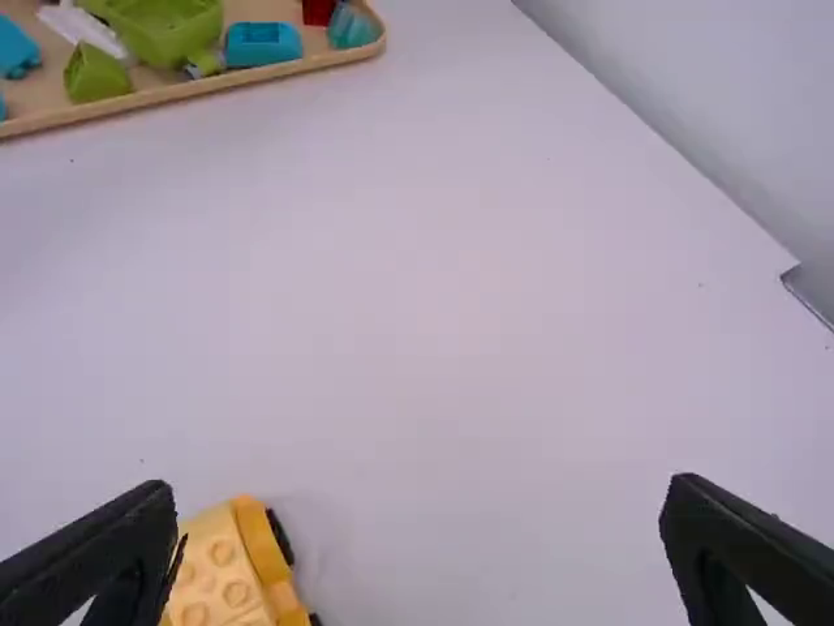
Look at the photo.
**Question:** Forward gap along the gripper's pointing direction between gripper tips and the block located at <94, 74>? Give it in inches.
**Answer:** 12.9 inches.

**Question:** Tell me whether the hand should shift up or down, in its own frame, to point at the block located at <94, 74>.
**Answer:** Up.

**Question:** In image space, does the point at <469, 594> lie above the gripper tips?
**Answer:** No.

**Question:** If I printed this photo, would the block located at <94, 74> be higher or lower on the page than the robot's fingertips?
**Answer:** Higher.

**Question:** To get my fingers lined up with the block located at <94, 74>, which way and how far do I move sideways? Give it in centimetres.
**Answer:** 23.2 centimetres to the left.

